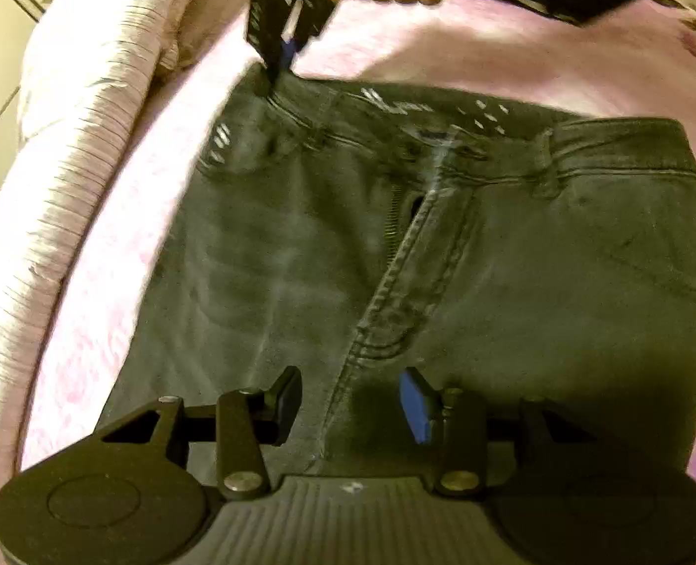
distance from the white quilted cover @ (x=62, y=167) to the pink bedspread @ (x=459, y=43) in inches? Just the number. 19.6
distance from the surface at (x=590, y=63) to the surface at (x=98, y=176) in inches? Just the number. 23.2
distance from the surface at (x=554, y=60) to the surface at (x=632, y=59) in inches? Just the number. 3.5
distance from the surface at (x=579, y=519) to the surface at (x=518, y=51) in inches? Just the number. 15.0
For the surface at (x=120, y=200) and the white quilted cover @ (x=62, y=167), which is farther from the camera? surface at (x=120, y=200)
